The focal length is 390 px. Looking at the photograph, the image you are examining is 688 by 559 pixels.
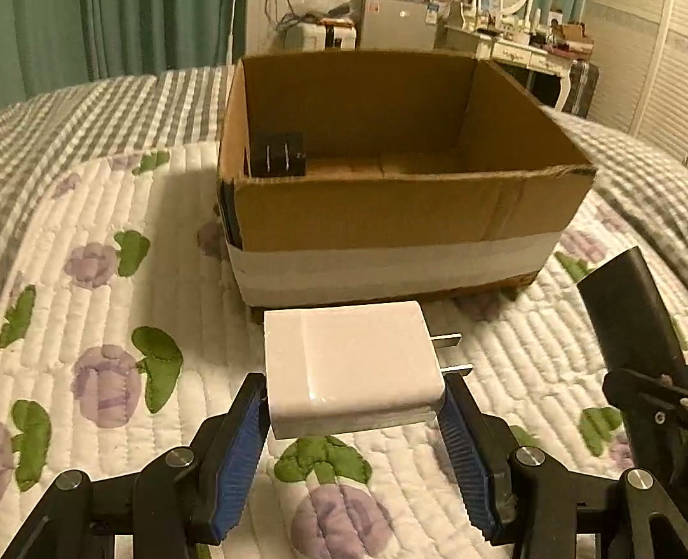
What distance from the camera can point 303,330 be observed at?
0.118 metres

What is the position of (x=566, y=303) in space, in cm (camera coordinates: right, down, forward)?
(17.2, 1.9, 26.7)

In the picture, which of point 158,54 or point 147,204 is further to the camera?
point 158,54

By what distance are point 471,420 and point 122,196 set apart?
310 millimetres

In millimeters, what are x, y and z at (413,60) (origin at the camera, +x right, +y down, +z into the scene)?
(60, -192, 301)

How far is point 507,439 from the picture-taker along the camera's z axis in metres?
0.083

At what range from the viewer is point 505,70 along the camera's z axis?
6.921 feet

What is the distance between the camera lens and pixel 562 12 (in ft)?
6.295

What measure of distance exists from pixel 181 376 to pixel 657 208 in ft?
1.545

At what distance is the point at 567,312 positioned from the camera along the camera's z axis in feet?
0.860

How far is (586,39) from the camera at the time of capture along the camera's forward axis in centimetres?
178.1

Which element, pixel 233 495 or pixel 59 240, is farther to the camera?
pixel 59 240

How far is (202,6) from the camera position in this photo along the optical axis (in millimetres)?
1649

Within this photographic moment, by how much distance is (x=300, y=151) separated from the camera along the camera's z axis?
0.255 m

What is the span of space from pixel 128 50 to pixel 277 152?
2174mm

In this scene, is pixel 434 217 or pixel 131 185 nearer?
pixel 434 217

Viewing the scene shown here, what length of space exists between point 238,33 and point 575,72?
202.1 cm

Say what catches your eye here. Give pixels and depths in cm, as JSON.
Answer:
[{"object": "open cardboard box", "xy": [400, 223], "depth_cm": 19.2}, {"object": "white floral quilt", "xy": [114, 357], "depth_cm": 18.5}, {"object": "white wall charger", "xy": [352, 366], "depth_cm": 11.0}]
